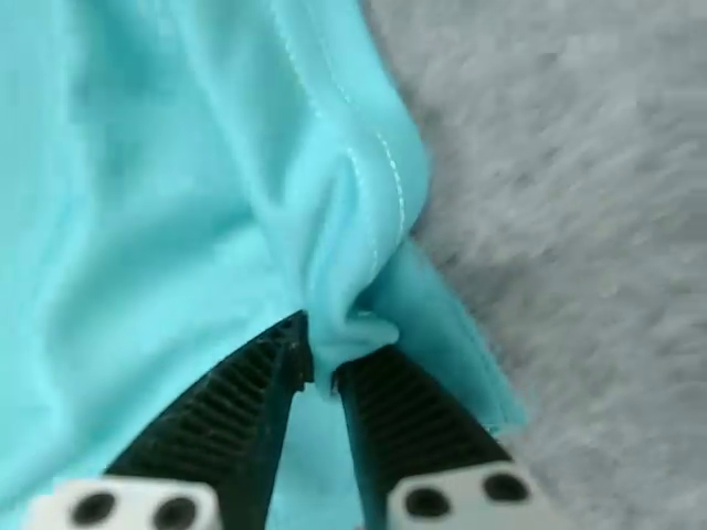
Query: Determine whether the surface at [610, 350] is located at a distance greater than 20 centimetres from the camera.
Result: no
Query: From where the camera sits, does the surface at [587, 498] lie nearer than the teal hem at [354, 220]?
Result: no
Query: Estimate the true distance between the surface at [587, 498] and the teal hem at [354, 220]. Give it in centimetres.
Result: 12.4 centimetres or so.
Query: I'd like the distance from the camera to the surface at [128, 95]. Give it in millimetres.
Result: Looks like 113 millimetres.
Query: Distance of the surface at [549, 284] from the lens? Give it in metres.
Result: About 0.126 metres.
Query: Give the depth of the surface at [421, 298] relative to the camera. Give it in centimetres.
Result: Approximately 12.3 centimetres.
